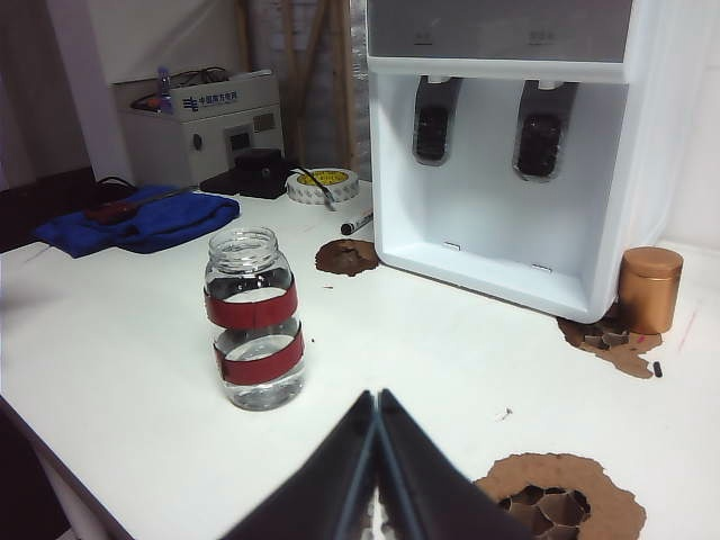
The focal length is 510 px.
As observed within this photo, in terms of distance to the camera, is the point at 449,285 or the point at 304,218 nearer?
the point at 449,285

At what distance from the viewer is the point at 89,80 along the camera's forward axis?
2.002 meters

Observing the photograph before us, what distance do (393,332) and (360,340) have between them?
0.032 meters

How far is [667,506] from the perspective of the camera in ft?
0.991

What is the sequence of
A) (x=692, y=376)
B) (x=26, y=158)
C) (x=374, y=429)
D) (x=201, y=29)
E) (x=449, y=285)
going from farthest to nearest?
(x=26, y=158), (x=201, y=29), (x=449, y=285), (x=692, y=376), (x=374, y=429)

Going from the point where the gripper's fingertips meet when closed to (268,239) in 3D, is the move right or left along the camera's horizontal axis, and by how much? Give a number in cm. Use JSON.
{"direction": "left", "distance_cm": 5.9}

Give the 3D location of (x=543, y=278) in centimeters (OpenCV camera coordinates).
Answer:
(17.7, 0.9, 51.1)

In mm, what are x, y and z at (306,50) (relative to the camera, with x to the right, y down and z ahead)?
(-250, -916, 2147)

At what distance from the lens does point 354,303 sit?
52.1 cm

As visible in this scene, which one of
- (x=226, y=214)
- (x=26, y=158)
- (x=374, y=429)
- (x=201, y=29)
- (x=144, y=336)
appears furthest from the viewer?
(x=26, y=158)

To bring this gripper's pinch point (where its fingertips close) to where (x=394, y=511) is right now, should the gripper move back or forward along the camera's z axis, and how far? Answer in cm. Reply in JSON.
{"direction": "back", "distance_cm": 2.5}

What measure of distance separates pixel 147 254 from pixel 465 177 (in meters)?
0.406

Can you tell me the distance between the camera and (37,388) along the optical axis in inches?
16.65

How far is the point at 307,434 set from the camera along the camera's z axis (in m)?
0.362

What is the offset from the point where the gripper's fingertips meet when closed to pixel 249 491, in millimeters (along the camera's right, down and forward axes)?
(-64, 102, 226)

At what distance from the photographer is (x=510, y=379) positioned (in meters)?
0.408

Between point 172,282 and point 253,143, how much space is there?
1631mm

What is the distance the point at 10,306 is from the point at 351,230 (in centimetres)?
39.9

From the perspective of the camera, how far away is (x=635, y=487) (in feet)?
1.030

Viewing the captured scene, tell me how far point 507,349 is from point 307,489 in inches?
15.41

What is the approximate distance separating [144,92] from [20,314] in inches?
68.94

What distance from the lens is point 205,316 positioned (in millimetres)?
510

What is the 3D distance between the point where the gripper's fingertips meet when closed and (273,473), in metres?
0.261

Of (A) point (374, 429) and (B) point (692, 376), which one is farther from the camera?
(B) point (692, 376)

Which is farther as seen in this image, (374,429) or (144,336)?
(144,336)

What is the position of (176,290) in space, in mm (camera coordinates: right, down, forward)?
(-209, 24, 563)

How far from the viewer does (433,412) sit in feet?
1.241
